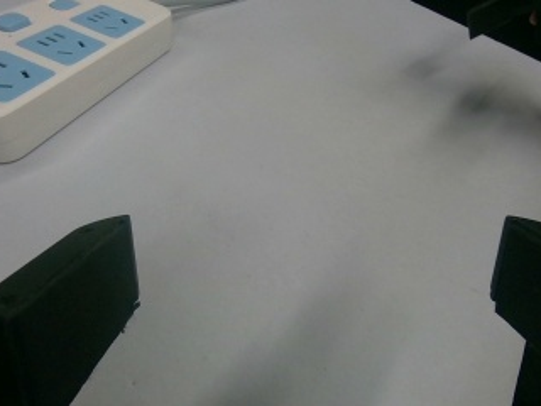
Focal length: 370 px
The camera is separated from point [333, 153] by 25.3 cm.
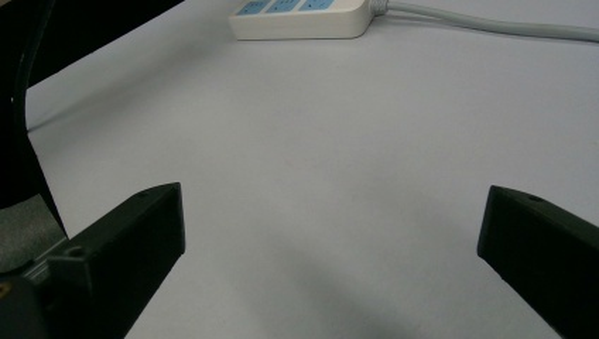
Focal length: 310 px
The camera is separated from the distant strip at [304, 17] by 31.0 cm.
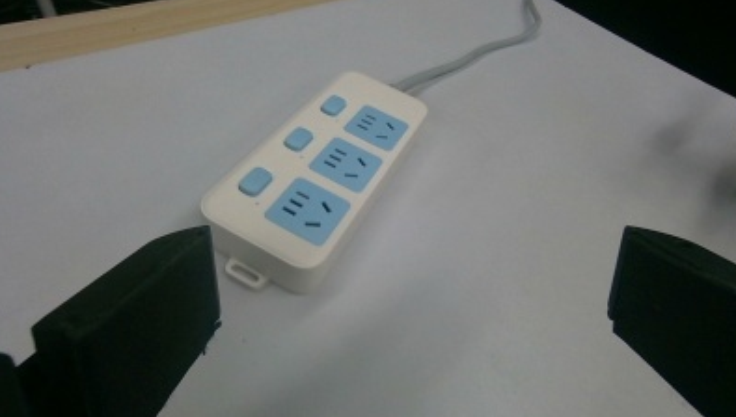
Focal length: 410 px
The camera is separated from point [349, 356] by 19.9 cm.
